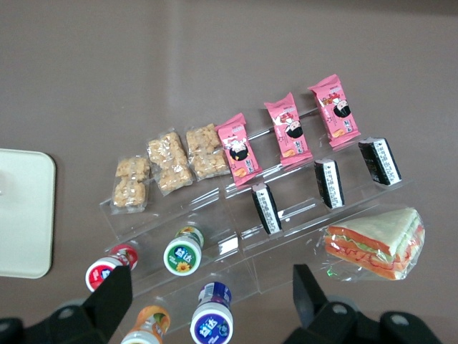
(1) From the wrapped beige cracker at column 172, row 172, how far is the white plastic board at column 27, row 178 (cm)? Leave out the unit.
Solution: 32.0
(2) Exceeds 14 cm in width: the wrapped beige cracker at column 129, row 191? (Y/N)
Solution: N
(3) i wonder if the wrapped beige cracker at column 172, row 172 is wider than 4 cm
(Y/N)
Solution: Y
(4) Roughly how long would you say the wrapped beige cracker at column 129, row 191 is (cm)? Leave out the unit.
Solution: 11.1
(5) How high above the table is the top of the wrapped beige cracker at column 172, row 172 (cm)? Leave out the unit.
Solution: 5.6
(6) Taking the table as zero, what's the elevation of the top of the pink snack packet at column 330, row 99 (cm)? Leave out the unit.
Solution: 6.7
